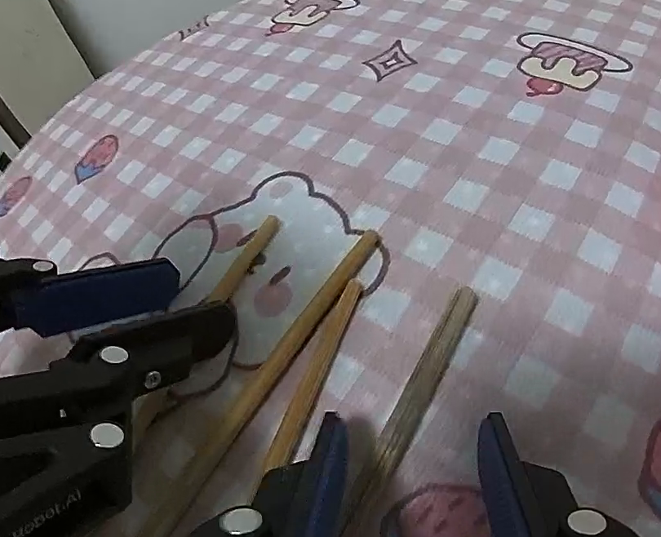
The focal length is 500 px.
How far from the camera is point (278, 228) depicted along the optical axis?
0.173 metres

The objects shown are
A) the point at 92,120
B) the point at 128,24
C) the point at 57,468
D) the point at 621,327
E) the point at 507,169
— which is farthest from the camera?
the point at 128,24

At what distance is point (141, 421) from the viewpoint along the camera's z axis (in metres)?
0.146

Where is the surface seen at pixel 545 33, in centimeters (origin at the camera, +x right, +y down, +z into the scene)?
(9.6, -11.3, 20.5)

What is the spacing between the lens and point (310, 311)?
14.8 centimetres

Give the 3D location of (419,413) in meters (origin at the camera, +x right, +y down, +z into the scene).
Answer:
(0.023, 0.037, 0.126)

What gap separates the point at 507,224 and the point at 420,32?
126 millimetres

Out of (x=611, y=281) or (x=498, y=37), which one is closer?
(x=611, y=281)

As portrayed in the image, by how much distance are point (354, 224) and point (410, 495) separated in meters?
0.088

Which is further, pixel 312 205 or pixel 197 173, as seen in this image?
pixel 197 173

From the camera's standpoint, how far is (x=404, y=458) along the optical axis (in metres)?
0.120

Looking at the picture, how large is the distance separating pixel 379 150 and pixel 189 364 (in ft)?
0.336

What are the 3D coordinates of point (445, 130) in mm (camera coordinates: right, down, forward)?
(42, -52, 181)

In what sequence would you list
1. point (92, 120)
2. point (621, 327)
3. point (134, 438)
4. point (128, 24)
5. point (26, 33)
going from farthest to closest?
point (128, 24) > point (26, 33) > point (92, 120) > point (134, 438) > point (621, 327)

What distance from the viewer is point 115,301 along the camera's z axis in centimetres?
15.2

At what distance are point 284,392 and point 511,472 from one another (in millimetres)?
70

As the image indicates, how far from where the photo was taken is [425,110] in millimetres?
190

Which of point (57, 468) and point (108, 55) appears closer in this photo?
point (57, 468)

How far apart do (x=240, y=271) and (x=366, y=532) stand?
0.091 metres

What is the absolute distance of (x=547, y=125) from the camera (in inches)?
6.71

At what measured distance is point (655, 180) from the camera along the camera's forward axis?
146 mm

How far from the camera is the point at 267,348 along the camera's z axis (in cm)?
14.9

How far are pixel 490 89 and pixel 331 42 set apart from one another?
0.294 ft
